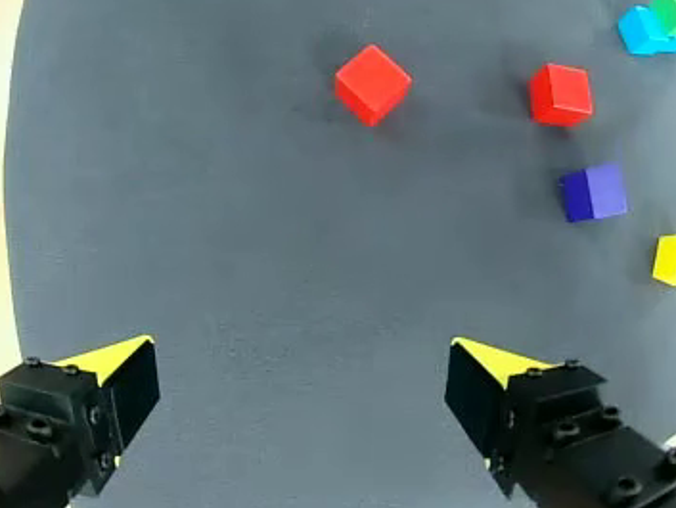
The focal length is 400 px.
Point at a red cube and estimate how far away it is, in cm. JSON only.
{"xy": [372, 83], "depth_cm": 20.9}
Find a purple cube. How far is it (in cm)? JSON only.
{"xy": [594, 192], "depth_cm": 18.9}
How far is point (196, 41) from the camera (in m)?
0.25
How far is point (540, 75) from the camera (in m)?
0.21
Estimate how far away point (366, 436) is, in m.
0.21
